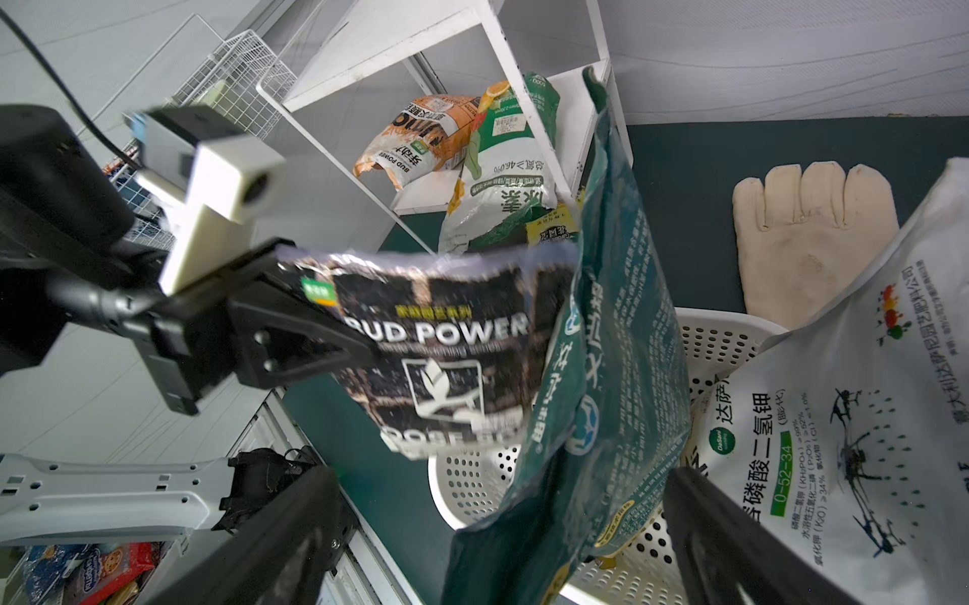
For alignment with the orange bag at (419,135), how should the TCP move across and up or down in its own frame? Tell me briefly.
Shift 9.3 centimeters to the left and 6.6 centimeters up.
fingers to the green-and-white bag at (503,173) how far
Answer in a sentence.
The Euclidean distance from the gripper fingertips to the green-and-white bag at (503,173) is 31.1 centimeters.
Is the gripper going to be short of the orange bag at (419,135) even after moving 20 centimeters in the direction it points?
Yes.
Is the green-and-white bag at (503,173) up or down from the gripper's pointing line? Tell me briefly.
It's up in the gripper's frame.
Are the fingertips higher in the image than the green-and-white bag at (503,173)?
No.
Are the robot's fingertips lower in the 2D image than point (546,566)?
No.
